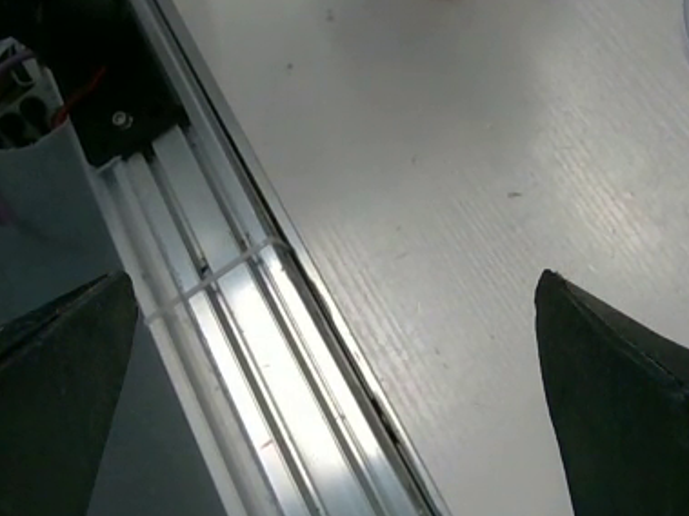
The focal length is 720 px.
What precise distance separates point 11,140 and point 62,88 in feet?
0.177

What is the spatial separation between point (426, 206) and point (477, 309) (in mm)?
62

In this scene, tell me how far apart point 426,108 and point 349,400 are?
0.163 metres

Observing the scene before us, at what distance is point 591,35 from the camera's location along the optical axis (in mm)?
369

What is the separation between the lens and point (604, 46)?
36.5cm

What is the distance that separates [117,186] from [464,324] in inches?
9.34

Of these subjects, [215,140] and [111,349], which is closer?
[111,349]

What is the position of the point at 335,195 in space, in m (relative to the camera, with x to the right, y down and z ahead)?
(-0.005, -0.035, 0.398)

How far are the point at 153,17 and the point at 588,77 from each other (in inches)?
11.40

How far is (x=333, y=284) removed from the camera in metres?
0.386

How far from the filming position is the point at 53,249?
0.454 metres

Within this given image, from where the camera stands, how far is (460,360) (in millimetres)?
352

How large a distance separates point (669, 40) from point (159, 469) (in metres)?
0.349

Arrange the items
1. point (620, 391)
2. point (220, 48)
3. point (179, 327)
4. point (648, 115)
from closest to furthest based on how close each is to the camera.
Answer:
point (620, 391)
point (648, 115)
point (179, 327)
point (220, 48)

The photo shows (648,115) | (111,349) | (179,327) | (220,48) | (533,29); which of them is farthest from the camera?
(220,48)

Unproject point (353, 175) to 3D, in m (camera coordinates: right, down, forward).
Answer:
(0.005, -0.047, 0.398)

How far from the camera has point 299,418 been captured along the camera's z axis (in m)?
0.372

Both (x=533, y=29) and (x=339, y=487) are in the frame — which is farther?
(x=533, y=29)

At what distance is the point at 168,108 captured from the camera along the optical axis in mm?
443

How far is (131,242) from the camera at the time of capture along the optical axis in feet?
1.428

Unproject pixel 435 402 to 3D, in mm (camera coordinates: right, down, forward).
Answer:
(44, 70, 352)

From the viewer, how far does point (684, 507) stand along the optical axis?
0.081 m

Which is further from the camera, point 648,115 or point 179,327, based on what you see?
point 179,327
